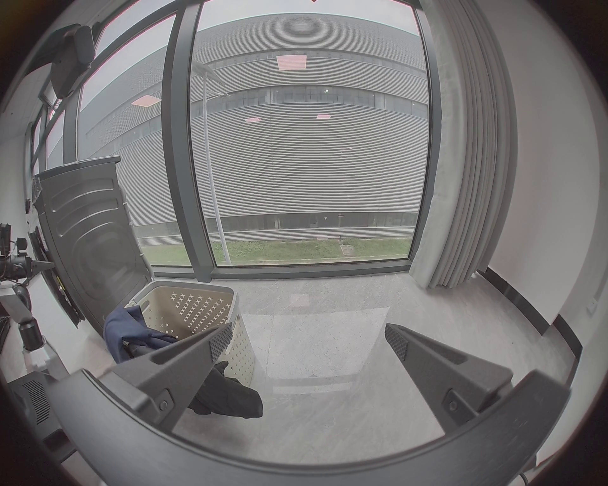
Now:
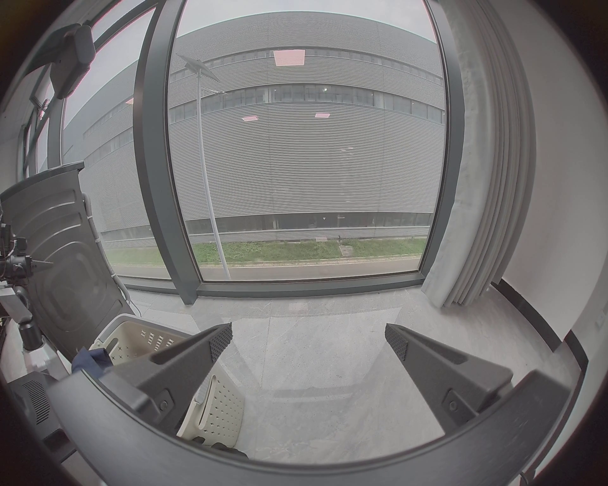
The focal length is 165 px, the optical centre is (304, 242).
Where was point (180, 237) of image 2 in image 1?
[199, 228]
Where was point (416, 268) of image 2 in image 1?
[405, 256]
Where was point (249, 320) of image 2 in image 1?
[259, 297]
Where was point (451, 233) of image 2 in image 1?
[431, 222]
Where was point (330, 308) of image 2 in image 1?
[328, 287]
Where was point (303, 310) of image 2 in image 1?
[305, 289]
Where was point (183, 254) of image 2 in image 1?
[201, 241]
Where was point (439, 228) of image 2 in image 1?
[423, 219]
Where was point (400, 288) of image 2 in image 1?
[390, 273]
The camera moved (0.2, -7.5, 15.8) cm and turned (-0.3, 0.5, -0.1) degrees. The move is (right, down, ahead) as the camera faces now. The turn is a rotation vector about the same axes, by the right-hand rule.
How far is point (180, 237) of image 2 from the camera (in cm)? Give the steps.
In image 1: (199, 228)
Lens distortion: too large to triangulate
Depth by eye ≈ 74.2 cm
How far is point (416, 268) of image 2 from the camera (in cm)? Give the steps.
In image 1: (405, 256)
Lens distortion: too large to triangulate
Depth by eye ≈ 97.7 cm
